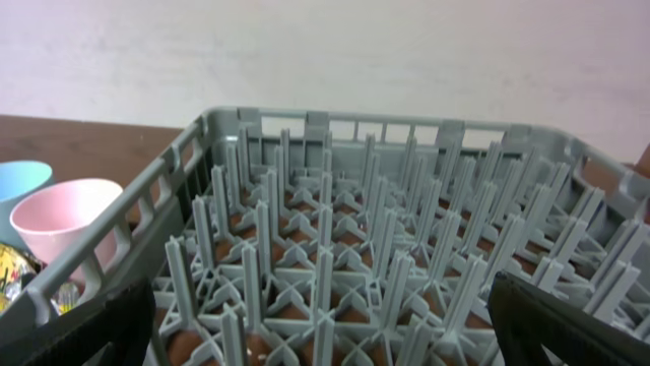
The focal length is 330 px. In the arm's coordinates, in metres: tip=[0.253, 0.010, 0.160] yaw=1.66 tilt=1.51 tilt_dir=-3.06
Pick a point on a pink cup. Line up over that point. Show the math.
Pink cup: pixel (53, 215)
Spot straight below the gripper: below the picture
Offset right in the picture ≈ -0.230 m
Offset up in the picture ≈ 0.166 m
Picture right, in the arm's axes = (cos(yaw), sin(yaw)) = (cos(1.66), sin(1.66)) = (-0.089, 0.996)
Picture up, in the arm's axes = (-sin(yaw), cos(yaw)) = (-0.996, -0.089)
Move = offset right × picture right + offset up × picture up = -0.230 × (-0.089, 0.996) + 0.166 × (-0.996, -0.089) = (-0.145, -0.244) m
Target = tip + move = (0.253, 0.010) + (-0.145, -0.244) = (0.108, -0.234) m
Distance to move = √((-0.145)² + (-0.244)²) = 0.284 m
Lined up already (within 0.02 m)? 0.284 ≥ 0.02, so no
